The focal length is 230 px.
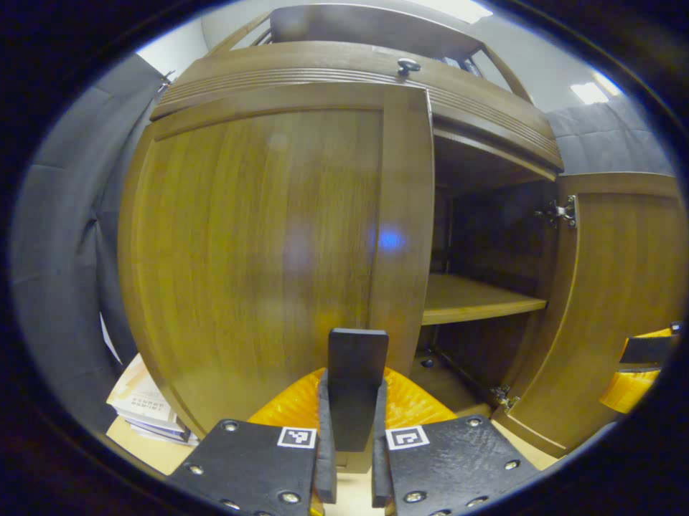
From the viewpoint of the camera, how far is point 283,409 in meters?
0.09

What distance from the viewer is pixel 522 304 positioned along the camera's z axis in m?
0.25

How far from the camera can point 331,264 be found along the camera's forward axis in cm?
15.2

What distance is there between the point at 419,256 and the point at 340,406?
0.415ft

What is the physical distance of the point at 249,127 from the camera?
14.2cm

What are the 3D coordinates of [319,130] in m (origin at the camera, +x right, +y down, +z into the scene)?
(-0.019, -0.106, 0.143)

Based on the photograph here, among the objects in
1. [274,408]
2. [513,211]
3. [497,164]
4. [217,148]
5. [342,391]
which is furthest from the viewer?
[513,211]

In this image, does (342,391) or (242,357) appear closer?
(342,391)

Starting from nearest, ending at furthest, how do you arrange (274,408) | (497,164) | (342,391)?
1. (274,408)
2. (342,391)
3. (497,164)

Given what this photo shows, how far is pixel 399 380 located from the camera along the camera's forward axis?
116mm

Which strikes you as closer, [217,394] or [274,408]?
[274,408]

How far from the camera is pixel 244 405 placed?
0.16m

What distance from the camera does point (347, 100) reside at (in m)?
0.14

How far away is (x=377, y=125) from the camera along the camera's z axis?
0.462ft

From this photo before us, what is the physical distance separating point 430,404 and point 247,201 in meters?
0.18

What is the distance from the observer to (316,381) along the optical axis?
122 mm

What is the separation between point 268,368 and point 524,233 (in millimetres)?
443

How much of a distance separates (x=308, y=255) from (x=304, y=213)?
1.25 inches

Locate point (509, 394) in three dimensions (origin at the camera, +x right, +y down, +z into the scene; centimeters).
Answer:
(31.5, 29.5, 27.5)

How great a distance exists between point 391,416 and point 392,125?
7.93 inches

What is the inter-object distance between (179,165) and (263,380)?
22.4 centimetres

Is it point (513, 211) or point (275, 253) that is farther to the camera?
point (513, 211)

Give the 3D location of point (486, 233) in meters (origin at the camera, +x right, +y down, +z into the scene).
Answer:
(0.313, -0.064, 0.436)
